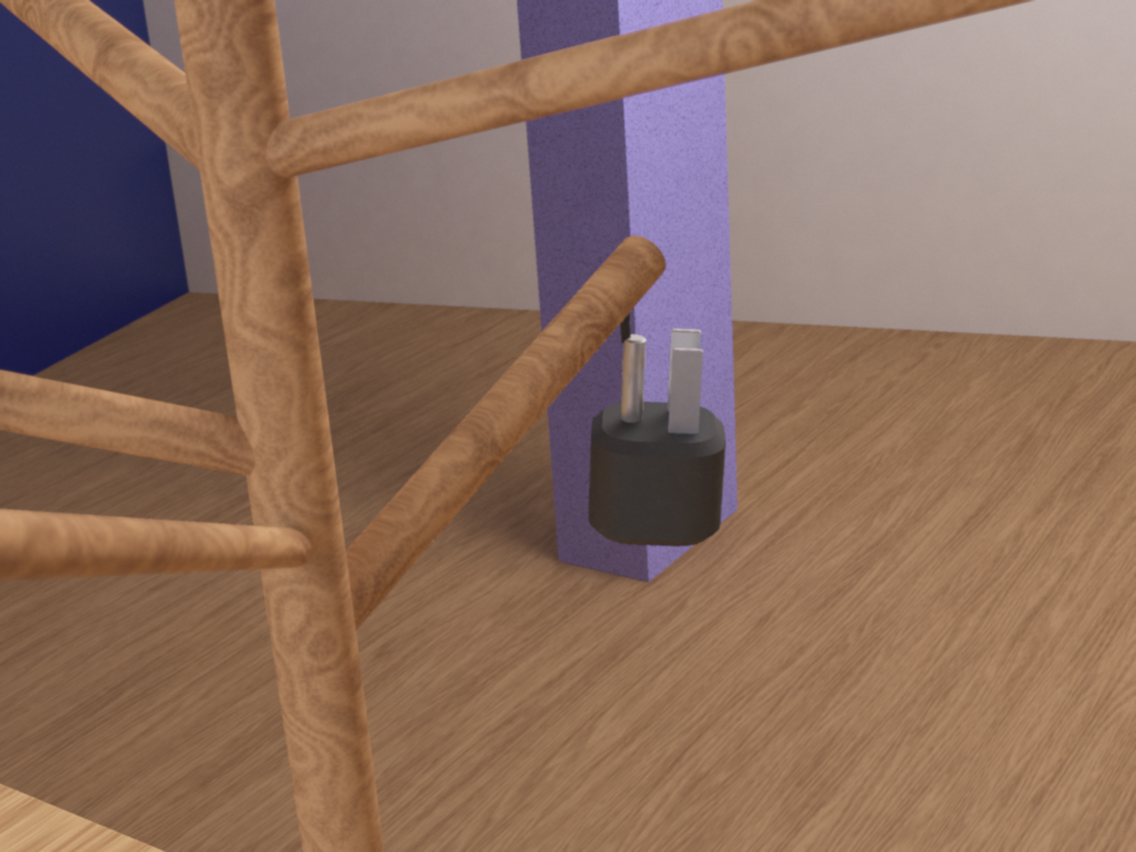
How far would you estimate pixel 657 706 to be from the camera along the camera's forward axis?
2206 mm

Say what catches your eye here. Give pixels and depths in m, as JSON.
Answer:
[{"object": "plug", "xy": [658, 455], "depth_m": 0.338}]

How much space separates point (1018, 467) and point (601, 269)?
2650 millimetres

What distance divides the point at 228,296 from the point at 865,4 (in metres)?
0.108

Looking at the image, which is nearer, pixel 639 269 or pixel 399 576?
pixel 399 576

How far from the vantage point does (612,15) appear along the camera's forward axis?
87.63 inches

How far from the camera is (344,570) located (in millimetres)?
276

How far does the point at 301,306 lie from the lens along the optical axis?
10.10 inches

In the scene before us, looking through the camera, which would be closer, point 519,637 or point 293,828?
point 293,828

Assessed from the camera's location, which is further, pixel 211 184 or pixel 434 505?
pixel 434 505

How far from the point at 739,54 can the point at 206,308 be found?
3.999 meters

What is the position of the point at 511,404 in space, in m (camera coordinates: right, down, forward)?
(-0.011, -0.004, 0.310)

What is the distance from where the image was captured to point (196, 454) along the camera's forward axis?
0.261 m

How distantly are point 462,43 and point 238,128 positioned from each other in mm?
3574

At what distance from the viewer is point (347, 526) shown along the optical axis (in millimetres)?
2815

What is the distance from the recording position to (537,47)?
2.312 m

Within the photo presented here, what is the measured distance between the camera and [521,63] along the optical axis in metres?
0.229

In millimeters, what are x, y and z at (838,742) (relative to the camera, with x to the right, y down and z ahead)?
(349, 409, 2096)
